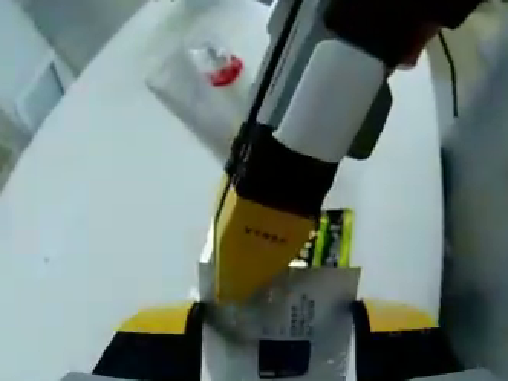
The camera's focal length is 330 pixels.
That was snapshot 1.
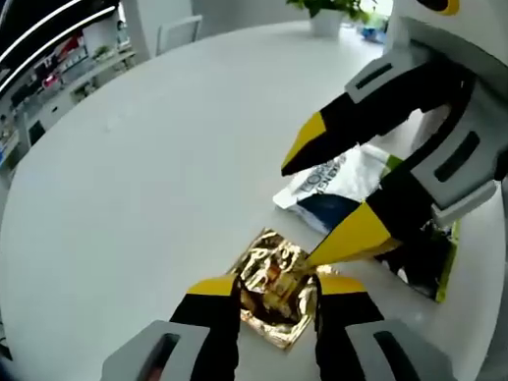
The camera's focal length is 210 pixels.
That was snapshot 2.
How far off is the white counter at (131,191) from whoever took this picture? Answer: About 19.5 centimetres
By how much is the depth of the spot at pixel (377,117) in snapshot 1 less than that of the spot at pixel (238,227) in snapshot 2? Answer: 4.9 centimetres
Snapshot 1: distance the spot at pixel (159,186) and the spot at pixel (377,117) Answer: About 40.0 centimetres
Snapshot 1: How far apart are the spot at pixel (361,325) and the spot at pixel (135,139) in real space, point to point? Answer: About 56.2 centimetres
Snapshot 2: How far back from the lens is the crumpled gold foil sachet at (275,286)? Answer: About 12.4 centimetres
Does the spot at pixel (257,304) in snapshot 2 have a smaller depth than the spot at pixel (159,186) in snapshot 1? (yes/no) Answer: Yes
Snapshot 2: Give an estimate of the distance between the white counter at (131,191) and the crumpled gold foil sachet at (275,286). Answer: About 17.2 centimetres
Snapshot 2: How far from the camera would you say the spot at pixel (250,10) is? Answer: About 187.5 centimetres
